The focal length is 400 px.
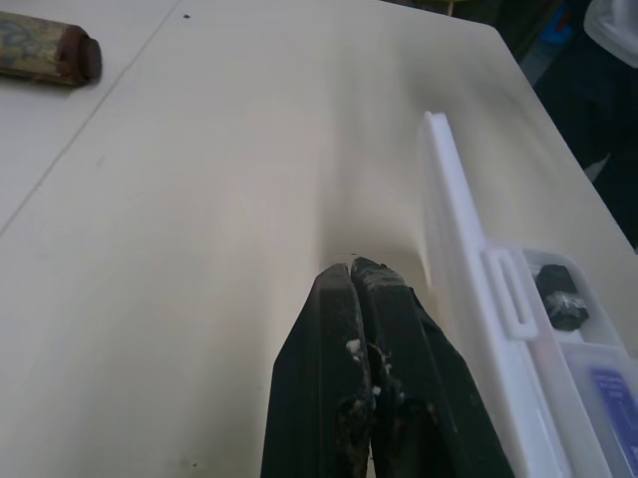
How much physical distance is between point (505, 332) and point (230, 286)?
136 mm

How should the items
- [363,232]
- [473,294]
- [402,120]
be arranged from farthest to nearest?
[402,120] > [363,232] > [473,294]

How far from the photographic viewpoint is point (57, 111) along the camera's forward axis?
26.9cm

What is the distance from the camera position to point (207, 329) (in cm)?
19.1

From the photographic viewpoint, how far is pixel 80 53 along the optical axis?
266mm

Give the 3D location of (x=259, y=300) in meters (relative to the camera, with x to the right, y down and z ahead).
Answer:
(-0.030, 0.031, 0.205)

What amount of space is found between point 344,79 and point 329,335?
33.6cm

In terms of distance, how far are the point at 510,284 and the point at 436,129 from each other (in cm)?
6.4

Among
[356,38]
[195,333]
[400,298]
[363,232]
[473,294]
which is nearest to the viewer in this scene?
[400,298]

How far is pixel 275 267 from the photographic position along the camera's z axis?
0.720 ft

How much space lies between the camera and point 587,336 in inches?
8.58

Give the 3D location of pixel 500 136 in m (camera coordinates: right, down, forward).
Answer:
(0.162, -0.093, 0.346)

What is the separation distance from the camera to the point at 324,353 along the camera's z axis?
61 mm

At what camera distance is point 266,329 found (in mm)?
195

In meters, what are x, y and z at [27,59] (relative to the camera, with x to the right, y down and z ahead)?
(-0.184, -0.116, 0.247)

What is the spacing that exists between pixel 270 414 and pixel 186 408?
0.13m

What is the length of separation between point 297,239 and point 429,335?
0.557 feet

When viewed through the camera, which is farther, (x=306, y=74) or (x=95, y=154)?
(x=306, y=74)

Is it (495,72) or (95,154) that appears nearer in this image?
(95,154)

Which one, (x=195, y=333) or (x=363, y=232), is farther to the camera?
(x=363, y=232)

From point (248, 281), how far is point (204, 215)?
0.172 feet

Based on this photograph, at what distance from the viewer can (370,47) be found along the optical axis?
408 mm

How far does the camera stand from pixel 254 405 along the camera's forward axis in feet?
0.56
